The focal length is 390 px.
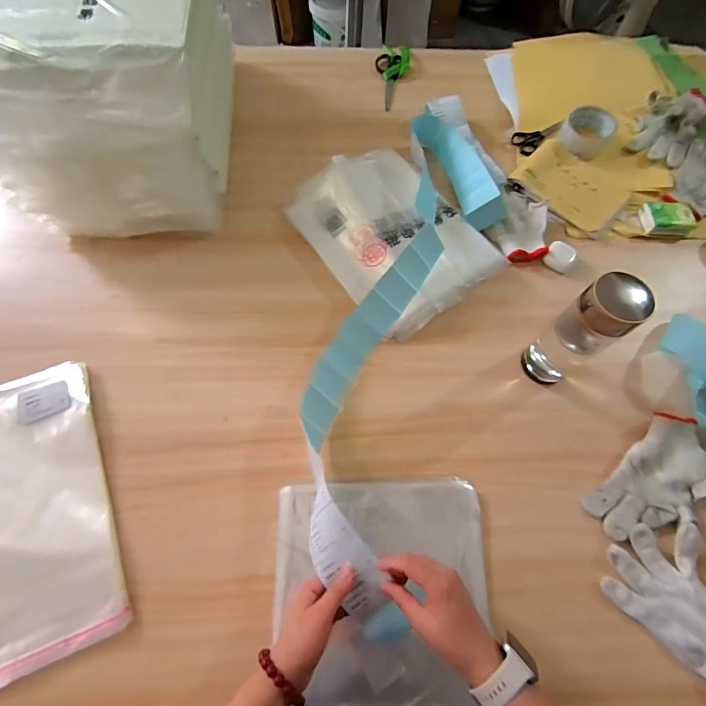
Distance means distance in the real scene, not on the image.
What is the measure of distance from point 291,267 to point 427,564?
0.475 metres

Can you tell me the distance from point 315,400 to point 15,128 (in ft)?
1.635

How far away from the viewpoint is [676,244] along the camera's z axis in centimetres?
67.1

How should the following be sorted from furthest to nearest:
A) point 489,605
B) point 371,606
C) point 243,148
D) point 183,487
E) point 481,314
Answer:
point 243,148
point 481,314
point 183,487
point 489,605
point 371,606

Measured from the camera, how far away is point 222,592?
0.459m

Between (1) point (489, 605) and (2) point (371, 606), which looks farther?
(1) point (489, 605)

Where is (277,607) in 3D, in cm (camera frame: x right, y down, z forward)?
(-8.7, 29.0, 45.0)

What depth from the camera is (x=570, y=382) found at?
1.877 feet

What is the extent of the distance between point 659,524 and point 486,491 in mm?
206

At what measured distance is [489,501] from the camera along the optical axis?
0.509 m

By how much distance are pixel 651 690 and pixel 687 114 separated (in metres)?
0.908

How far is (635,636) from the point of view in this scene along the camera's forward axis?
0.443 metres

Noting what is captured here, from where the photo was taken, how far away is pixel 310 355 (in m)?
0.583

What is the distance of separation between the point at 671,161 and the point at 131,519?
104.0 cm

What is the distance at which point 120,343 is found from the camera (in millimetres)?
578

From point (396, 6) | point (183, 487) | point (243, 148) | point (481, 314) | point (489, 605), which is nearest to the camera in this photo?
point (489, 605)

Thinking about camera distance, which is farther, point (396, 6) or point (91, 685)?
point (396, 6)

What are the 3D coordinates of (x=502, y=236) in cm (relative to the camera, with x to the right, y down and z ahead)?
(24.8, -19.3, 65.6)

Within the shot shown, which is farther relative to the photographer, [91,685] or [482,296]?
[482,296]

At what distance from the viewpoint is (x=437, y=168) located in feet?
2.312

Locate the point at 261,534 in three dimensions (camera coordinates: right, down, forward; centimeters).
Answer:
(-11.2, 22.1, 48.3)

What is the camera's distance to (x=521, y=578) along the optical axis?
1.530 ft

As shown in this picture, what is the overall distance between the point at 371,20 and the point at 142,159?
178.8 cm
